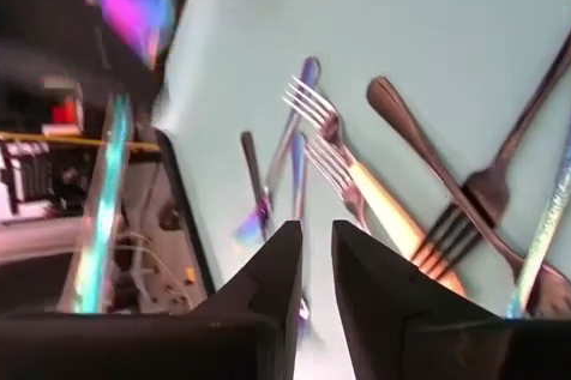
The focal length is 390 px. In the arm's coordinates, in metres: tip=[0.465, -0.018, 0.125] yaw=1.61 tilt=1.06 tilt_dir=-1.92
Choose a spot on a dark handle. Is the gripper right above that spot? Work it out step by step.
Dark handle: at (385, 100)
Where the gripper would land: (543, 207)
Gap right in the picture ≈ -0.090 m
Gap up in the picture ≈ 0.061 m
Picture right, in the arm's axes = (cos(yaw), sin(yaw)) = (cos(1.61), sin(1.61)) = (-0.039, 0.999)
Picture up, in the arm's axes = (-sin(yaw), cos(yaw)) = (-0.999, -0.039)
Move = gap right × picture right + gap up × picture up = -0.090 × (-0.039, 0.999) + 0.061 × (-0.999, -0.039) = (-0.057, -0.092) m
Goal = tip + move = (0.465, -0.018) + (-0.057, -0.092) = (0.408, -0.110) m
Length of the move = √((-0.057)² + (-0.092)²) = 0.108 m
Lined up (within 0.02 m)? 0.108 ≥ 0.02, so no
